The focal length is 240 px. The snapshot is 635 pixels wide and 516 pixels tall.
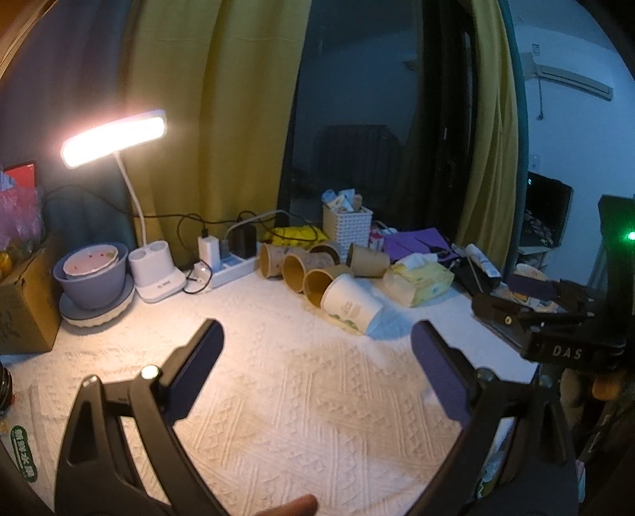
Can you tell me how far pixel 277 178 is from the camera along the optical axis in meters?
0.521

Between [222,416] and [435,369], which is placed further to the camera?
[222,416]

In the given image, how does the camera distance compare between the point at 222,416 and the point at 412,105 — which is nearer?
the point at 222,416

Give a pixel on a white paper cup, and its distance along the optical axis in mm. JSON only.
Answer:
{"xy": [351, 308], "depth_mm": 351}

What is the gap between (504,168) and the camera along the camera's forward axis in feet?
2.758

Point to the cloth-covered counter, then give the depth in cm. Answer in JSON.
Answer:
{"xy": [278, 397], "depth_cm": 25.0}

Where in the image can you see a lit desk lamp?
(113, 137)

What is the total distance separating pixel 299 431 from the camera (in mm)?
211

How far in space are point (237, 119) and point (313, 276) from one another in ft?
1.112

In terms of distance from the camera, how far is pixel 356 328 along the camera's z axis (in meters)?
0.355

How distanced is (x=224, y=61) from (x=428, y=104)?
1.036 metres

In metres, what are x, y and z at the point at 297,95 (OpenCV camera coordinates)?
(-0.046, -0.414, 0.520)

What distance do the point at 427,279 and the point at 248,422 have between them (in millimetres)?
381

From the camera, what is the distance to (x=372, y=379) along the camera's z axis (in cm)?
28.4

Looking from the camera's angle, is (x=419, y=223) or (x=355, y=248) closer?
(x=355, y=248)

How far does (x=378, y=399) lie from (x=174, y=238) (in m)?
0.466

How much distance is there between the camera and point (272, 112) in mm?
425

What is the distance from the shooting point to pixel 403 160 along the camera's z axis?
1.016 meters

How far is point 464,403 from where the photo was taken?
6.0 centimetres

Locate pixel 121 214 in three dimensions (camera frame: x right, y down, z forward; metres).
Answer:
(-0.371, -0.083, 0.348)
